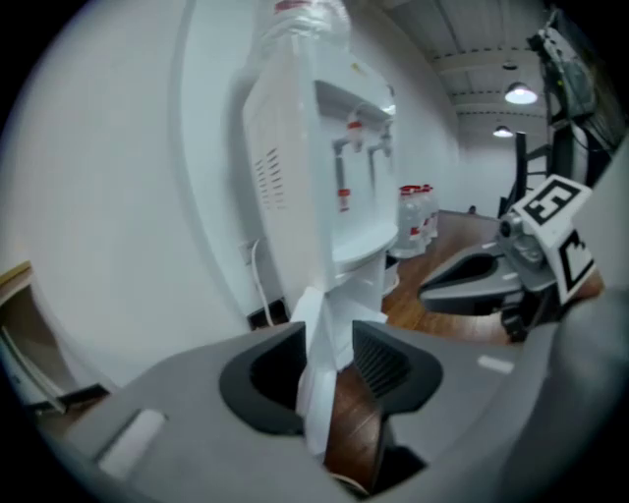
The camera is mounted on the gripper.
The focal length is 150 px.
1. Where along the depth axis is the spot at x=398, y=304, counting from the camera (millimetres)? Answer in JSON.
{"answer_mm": 629}
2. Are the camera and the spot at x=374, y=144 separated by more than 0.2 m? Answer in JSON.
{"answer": true}
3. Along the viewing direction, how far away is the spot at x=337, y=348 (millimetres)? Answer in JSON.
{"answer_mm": 429}
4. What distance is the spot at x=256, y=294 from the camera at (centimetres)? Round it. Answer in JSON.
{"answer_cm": 60}
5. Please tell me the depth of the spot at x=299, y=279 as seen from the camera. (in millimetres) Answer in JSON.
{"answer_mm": 333}
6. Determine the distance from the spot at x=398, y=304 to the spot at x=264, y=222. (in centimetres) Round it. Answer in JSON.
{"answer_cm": 67}
